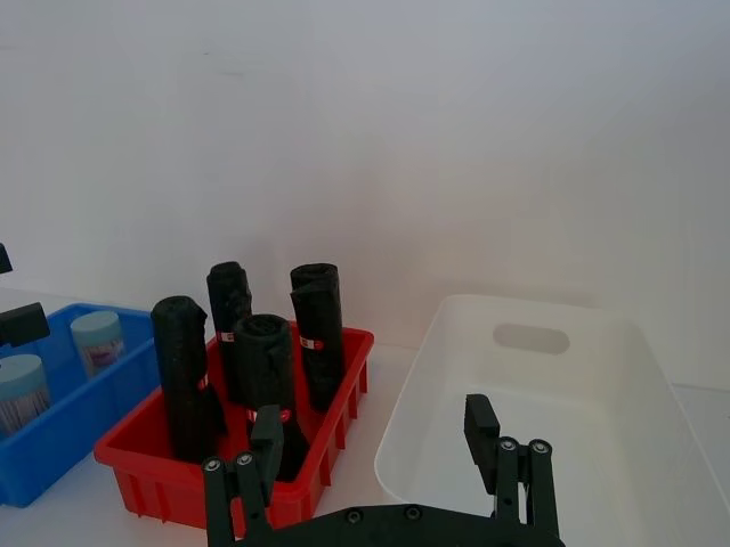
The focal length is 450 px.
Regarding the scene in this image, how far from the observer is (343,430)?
432 mm

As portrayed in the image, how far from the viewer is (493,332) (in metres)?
0.505

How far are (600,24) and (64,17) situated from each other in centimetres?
64.6

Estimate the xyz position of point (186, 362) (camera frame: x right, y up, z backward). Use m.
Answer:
(-0.148, -0.074, -0.374)

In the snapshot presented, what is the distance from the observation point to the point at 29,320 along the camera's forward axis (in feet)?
0.754

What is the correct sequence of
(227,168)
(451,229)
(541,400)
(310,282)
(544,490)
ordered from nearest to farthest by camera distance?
1. (544,490)
2. (310,282)
3. (541,400)
4. (451,229)
5. (227,168)

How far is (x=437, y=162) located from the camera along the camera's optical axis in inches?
20.59

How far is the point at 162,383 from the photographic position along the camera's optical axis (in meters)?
0.384

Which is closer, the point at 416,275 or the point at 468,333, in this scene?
the point at 468,333

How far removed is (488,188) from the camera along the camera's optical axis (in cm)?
51.7

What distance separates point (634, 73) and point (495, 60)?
0.441 feet

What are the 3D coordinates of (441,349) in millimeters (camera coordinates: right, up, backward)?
(86, -82, -491)

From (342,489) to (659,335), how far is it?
0.405m

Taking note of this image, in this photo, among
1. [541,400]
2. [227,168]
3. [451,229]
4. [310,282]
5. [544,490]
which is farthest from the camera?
[227,168]

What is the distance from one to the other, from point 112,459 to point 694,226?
0.591 m

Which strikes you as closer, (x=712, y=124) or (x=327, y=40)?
(x=712, y=124)

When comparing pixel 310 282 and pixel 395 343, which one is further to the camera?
pixel 395 343

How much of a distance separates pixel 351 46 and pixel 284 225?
0.780ft

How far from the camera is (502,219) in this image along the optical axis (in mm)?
526

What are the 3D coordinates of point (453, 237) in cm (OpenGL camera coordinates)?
(11.0, 4.5, -55.0)

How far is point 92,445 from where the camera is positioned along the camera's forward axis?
439 millimetres

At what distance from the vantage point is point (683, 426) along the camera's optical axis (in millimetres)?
310

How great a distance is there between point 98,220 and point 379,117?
0.473 metres
